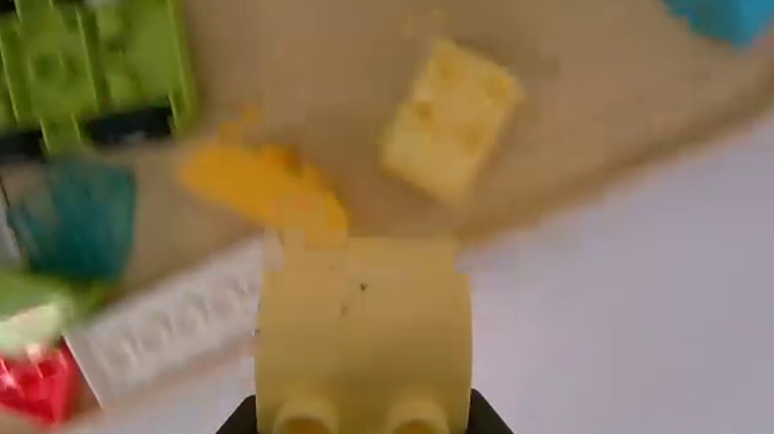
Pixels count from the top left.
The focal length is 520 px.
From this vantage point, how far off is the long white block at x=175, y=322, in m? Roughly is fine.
0.19
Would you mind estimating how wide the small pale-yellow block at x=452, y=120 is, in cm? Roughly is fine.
3
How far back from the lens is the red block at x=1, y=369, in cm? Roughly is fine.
20
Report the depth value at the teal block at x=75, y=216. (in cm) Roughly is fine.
20
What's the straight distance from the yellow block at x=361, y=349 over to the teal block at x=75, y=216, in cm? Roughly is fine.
16
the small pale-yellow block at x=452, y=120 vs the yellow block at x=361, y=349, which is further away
small pale-yellow block
